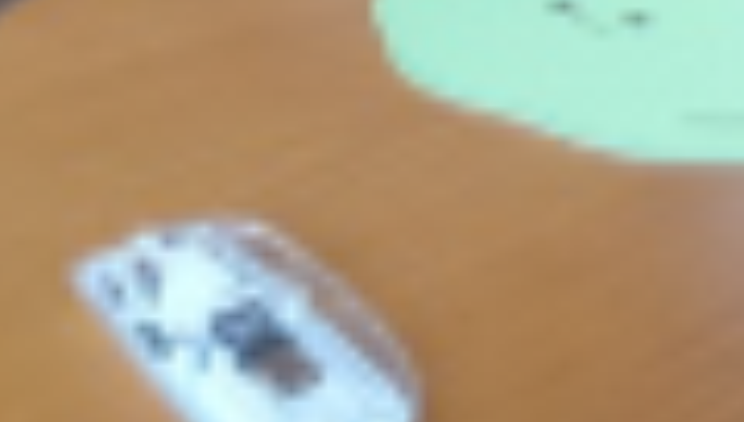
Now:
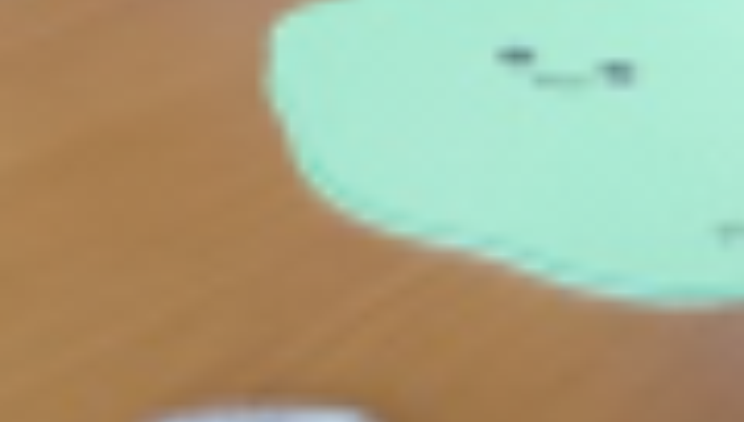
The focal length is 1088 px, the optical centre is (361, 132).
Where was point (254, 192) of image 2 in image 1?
[357, 71]
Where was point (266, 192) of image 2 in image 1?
[366, 72]
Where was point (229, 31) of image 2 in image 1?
out of view
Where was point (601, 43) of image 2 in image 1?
out of view
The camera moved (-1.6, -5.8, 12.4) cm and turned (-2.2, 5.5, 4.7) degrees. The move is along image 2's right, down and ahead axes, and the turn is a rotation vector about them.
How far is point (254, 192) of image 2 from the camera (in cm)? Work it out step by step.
In image 1: (357, 71)
Lens distortion: small
Without the rotation = (357, 71) rotated by (2.2, -5.5, -4.7) degrees = (245, 33)
Parallax in y = 33 - 192 = -159 px
Pixels from centre = 33 - 132 = -99 px
Depth = (focal length × move down - pixels from centre × move ahead) / parallax = (1088 × (-5.8) - (-99) × 12.4) / (-159) = (-6310.4 - (-1227.6)) / (-159) = -5082.8 / (-159) = 32.0 cm
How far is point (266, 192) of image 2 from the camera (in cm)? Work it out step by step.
In image 1: (366, 72)
Lens distortion: small
Without the rotation = (366, 72) rotated by (2.2, -5.5, -4.7) degrees = (255, 34)
Parallax in y = 34 - 192 = -158 px
Pixels from centre = 34 - 132 = -98 px
Depth = (focal length × move down - pixels from centre × move ahead) / parallax = (1088 × (-5.8) - (-98) × 12.4) / (-158) = (-6310.4 - (-1215.2)) / (-158) = -5095.2 / (-158) = 32.2 cm
